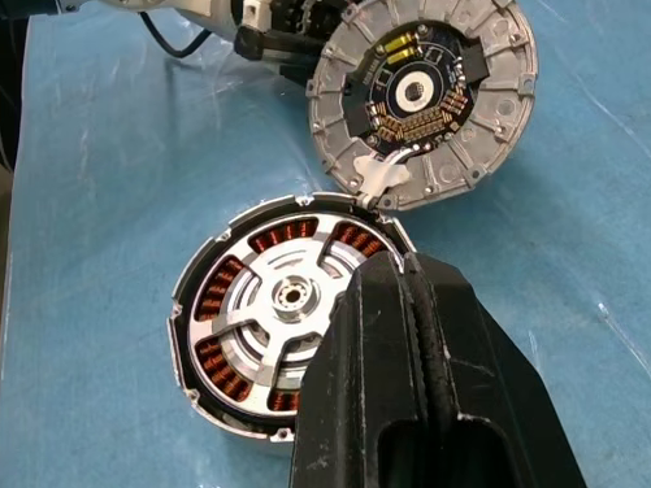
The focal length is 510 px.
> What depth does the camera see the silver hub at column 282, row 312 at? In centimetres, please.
17.5 centimeters
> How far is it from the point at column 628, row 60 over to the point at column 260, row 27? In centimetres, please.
18.0 centimeters
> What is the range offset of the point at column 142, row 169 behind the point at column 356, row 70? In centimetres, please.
8.2 centimeters
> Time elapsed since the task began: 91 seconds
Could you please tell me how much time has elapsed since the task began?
91 seconds have elapsed since the task began.
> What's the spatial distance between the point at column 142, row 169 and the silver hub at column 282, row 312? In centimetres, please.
15.8 centimeters
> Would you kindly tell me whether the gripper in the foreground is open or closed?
The gripper appears to be closed.
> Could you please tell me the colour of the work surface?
The work surface is blue.
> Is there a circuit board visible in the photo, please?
Yes, there is a circuit board visible in the photo.
